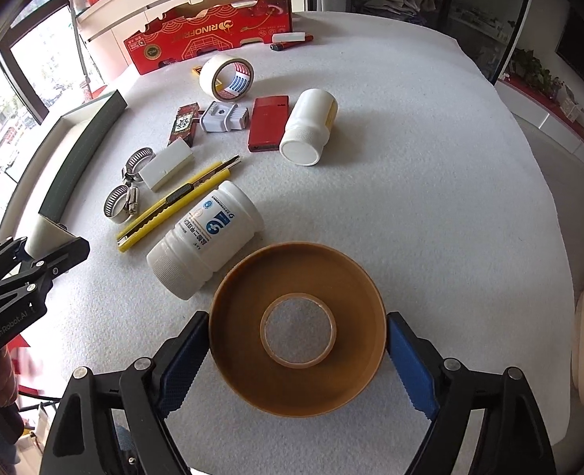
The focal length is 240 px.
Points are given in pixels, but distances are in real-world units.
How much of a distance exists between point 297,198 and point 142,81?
1.263ft

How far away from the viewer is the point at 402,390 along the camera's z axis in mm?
116

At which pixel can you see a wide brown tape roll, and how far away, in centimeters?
(236,333), 10.5 centimeters

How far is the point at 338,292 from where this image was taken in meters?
0.107

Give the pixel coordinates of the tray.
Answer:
(86, 144)

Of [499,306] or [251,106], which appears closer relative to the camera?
[499,306]

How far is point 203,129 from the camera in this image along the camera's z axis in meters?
0.207

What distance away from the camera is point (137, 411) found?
4.5 cm

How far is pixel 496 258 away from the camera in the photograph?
0.144 m

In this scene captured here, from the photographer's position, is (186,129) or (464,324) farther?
(186,129)

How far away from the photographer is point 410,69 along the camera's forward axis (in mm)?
254

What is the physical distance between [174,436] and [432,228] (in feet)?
0.776

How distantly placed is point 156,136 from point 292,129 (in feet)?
0.537

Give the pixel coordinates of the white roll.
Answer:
(39, 235)

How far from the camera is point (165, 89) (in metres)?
0.268

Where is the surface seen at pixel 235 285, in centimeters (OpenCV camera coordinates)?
(-2.6, 2.2, 10.9)

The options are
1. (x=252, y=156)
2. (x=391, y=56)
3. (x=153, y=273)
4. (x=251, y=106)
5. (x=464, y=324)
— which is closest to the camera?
(x=464, y=324)

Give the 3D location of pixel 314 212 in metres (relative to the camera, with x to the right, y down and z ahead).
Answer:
(0.016, -0.018, 0.168)

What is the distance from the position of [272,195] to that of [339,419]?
0.516 ft

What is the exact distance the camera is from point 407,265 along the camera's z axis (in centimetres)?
14.8
